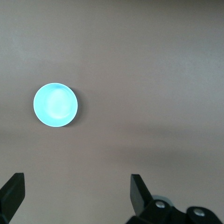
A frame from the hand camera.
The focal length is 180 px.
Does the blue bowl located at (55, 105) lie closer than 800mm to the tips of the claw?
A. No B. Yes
B
